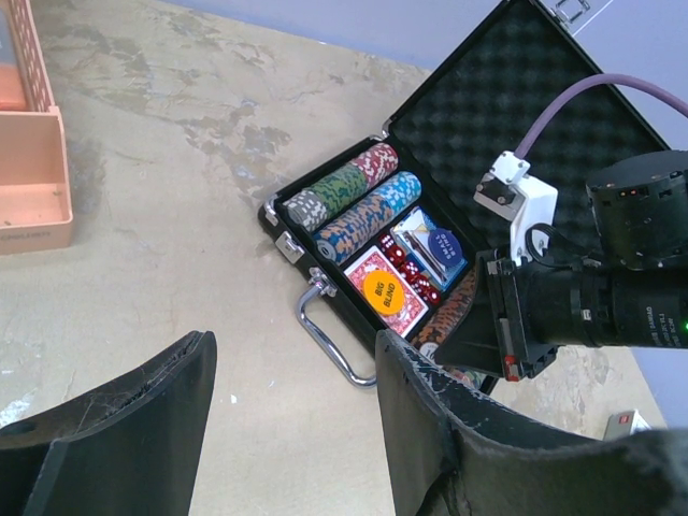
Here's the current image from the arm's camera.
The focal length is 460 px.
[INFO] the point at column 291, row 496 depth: 15 inches.
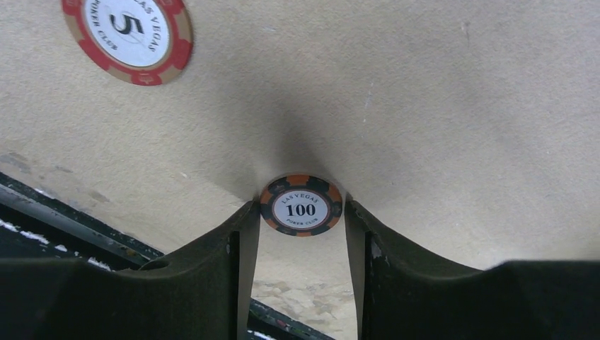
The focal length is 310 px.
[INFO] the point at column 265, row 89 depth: 4 inches.
